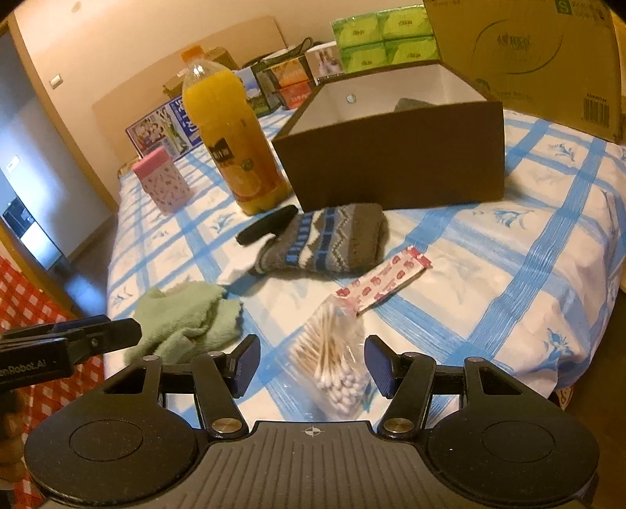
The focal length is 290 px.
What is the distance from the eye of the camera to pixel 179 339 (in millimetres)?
243

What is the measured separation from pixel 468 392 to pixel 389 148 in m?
0.253

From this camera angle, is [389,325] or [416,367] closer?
[416,367]

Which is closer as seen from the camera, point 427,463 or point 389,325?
point 427,463

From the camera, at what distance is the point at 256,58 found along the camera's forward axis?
1.516 meters

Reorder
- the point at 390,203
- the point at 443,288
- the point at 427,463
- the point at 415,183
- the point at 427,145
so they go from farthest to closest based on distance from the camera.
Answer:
the point at 390,203 > the point at 415,183 > the point at 427,145 > the point at 443,288 > the point at 427,463

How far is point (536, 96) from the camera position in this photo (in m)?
0.350

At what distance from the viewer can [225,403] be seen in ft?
0.235

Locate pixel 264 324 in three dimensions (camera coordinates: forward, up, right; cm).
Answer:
(27.5, -5.3, -4.7)

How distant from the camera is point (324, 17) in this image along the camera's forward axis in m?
1.192

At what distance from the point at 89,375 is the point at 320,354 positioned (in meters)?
0.785

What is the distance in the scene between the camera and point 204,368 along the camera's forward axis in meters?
0.093

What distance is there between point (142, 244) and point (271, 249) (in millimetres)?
373

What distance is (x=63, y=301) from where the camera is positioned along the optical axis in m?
1.558

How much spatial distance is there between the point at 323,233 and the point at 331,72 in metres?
0.653

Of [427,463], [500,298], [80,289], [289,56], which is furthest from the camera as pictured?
[80,289]

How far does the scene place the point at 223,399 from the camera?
0.074 m

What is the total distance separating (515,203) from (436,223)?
0.340 ft

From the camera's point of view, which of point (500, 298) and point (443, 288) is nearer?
point (500, 298)

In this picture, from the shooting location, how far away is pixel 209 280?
35.7cm

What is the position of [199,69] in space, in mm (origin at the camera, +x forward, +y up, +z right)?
(307, 269, -153)

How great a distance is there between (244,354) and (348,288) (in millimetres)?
159

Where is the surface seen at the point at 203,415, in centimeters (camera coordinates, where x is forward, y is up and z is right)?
(6.5, -3.8, -2.8)
